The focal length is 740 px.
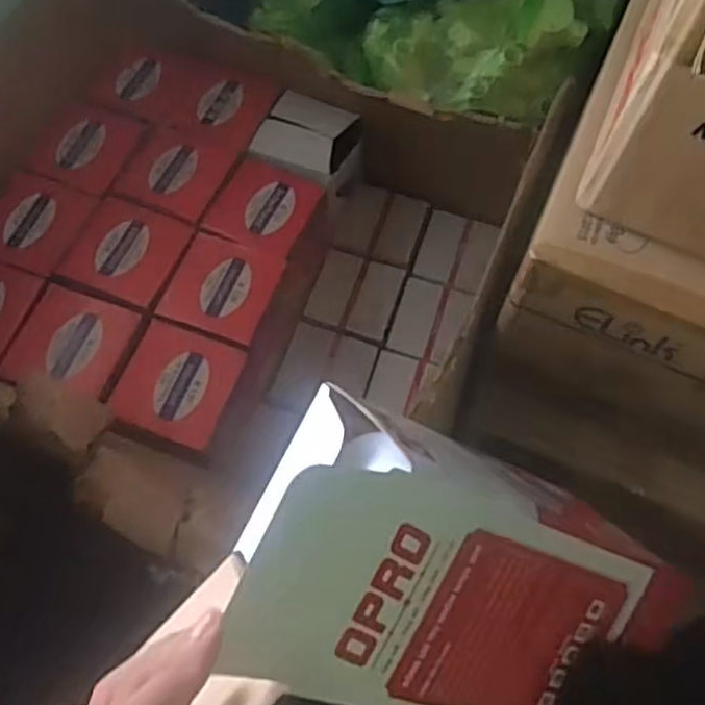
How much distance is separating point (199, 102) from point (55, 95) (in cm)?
18.2

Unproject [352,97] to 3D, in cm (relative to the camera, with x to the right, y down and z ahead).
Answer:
(0.0, -37.9, 106.1)

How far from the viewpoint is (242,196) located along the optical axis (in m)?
0.913

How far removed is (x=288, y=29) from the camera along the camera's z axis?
0.925 metres

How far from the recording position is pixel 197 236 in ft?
2.923

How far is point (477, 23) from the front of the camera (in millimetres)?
822

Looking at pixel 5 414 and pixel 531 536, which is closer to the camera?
pixel 531 536

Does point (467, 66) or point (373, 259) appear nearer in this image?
point (467, 66)

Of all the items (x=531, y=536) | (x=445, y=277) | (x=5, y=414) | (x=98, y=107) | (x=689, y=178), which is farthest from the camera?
(x=445, y=277)

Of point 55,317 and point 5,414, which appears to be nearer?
point 5,414

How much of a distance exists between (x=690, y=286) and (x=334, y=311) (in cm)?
54.8

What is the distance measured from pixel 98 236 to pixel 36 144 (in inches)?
6.27

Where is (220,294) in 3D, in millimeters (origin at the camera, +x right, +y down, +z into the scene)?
(-154, -70, 860)

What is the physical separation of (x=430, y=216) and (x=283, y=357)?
336mm

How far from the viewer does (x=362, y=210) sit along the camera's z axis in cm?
109.6

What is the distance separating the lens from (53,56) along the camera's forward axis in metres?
0.908

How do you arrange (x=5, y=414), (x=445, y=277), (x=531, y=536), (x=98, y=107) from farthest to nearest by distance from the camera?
(x=445, y=277), (x=98, y=107), (x=5, y=414), (x=531, y=536)

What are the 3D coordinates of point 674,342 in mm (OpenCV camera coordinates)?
(257, -9, 590)

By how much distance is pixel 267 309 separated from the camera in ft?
2.822

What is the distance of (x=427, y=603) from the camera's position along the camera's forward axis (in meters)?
0.315

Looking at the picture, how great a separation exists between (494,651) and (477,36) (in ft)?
2.268

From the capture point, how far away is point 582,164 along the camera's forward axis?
60.2cm

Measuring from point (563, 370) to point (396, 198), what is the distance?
1.718 feet
